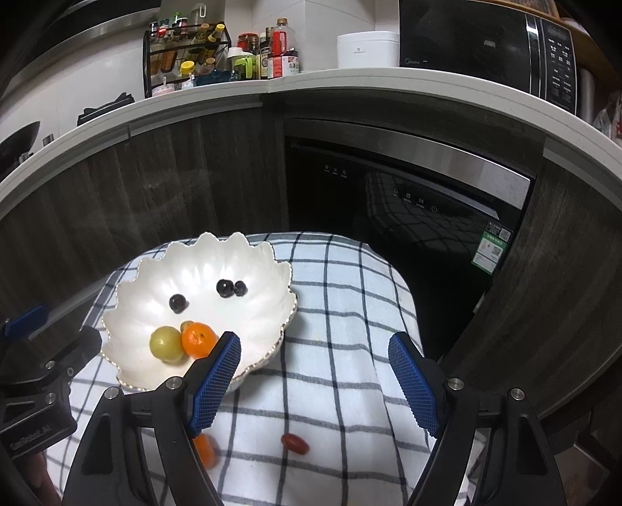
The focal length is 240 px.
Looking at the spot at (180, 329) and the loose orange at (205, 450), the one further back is the spot at (180, 329).
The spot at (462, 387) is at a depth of 6.7 cm.
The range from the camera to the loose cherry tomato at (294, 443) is 18.9 cm.
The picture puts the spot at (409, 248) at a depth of 45.9 cm.
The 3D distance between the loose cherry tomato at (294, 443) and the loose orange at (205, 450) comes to 8.9 cm.
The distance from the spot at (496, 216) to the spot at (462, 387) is 33.7 cm.
